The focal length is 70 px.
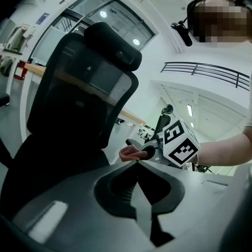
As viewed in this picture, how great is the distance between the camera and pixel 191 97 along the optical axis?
2328 millimetres

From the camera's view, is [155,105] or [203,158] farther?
[155,105]

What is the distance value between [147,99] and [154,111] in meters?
1.047

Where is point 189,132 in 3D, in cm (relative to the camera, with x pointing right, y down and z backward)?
(11.8, 1.4, -11.0)

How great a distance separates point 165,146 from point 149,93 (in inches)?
146.45

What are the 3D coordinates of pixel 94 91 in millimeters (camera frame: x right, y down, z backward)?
(-163, -170, -349)

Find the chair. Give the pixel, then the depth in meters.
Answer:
(73, 113), 0.327 meters

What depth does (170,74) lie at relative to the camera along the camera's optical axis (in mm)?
2253

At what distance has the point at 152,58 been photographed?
95.12 inches

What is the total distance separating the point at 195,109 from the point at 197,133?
324.0 centimetres

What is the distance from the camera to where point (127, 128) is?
3145 millimetres

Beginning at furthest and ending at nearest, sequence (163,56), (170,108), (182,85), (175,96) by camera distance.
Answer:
(175,96) → (163,56) → (182,85) → (170,108)

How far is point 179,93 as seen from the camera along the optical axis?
276.4 cm

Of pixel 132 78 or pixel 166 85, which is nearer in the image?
pixel 132 78

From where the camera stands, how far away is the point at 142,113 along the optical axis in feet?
12.567

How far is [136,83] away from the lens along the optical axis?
17.80 inches

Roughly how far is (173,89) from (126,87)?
141.08 inches

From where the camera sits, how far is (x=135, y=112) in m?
3.572
